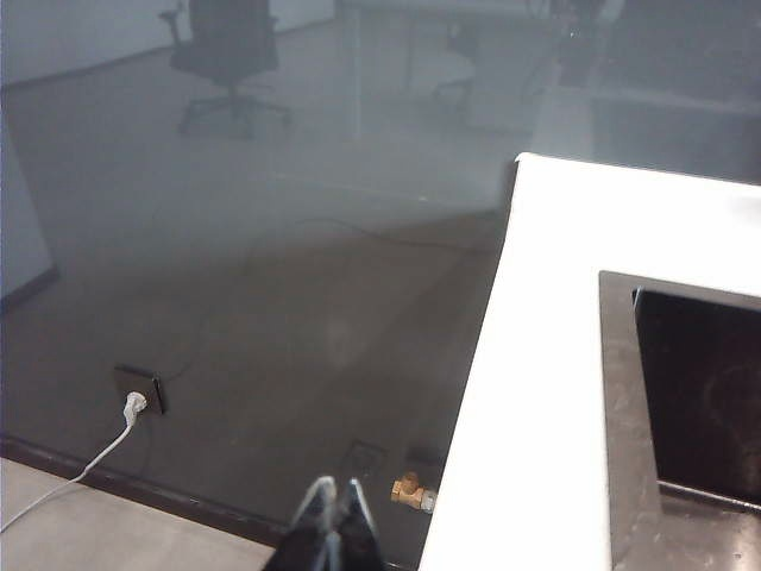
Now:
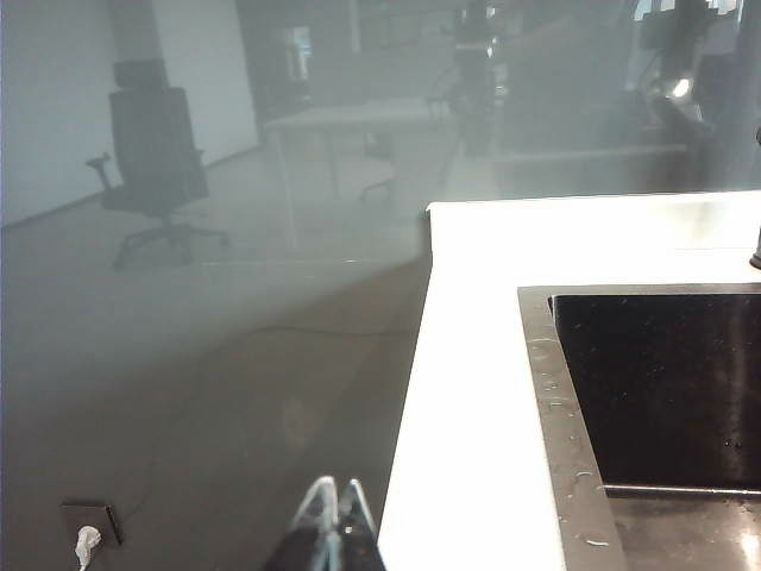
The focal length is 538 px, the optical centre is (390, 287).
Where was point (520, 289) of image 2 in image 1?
[603, 274]
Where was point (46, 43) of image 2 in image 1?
out of view
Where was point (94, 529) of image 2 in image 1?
[141, 396]
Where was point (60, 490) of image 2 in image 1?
[114, 357]
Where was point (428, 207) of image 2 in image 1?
[518, 157]
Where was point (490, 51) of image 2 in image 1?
out of view
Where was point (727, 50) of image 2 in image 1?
out of view
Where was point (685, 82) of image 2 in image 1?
out of view
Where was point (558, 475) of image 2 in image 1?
[617, 515]
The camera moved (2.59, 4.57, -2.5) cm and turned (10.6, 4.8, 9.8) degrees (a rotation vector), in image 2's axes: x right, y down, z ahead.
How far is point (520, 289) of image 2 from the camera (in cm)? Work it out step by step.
Match in image 1: (603, 274)
Lens distortion: small
Without the rotation = (603, 274) rotated by (-10.6, -4.8, -9.8) degrees = (557, 341)
Disparity in y = 341 - 289 = 52 px
Pixels from centre = 341 - 287 = 54 px
Depth = (focal length * move down - pixels from centre * move ahead) / disparity = (538 * 4.57 - 54 * (-2.5)) / 52 = (2458.66 - (-135)) / 52 = 2593.66 / 52 = 49.9 cm
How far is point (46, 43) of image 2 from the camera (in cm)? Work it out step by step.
Match in image 1: out of view, so can't triangulate
Estimated depth: about 62.3 cm
